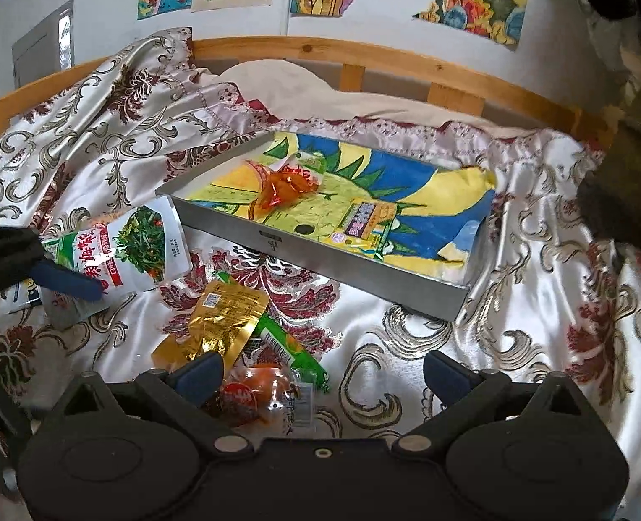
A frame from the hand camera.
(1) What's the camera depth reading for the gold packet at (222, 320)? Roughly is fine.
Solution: 23 centimetres
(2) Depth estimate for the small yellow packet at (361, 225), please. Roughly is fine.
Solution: 31 centimetres
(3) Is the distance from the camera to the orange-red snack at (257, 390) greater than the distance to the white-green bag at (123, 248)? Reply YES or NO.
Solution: NO
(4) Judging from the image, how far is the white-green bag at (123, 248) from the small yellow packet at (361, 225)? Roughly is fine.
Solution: 22 centimetres
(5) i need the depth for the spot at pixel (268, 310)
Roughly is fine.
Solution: 25 centimetres
